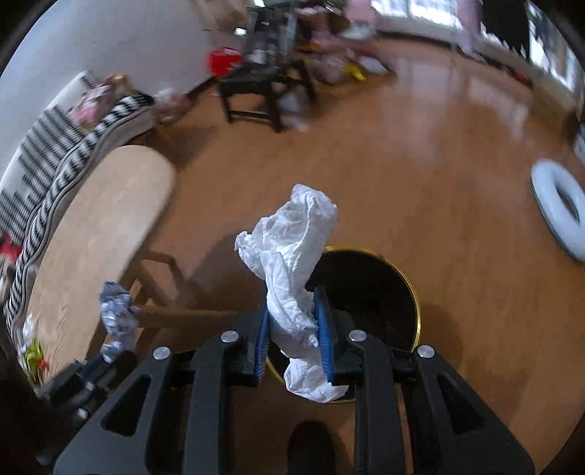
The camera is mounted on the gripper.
the spot at pixel (444, 382) depth value ... 50 millimeters.
the spot at pixel (131, 234) distance from viewpoint ... 227 millimeters.
the spot at pixel (249, 77) camera range ... 853 millimeters.
